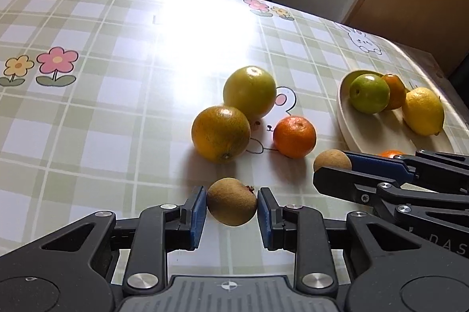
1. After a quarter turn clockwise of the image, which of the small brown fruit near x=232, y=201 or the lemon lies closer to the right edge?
The lemon
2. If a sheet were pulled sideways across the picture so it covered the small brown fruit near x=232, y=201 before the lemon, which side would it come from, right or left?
Left
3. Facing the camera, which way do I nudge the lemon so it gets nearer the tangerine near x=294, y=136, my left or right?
Right
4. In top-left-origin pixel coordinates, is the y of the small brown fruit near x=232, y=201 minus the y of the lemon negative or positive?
Positive
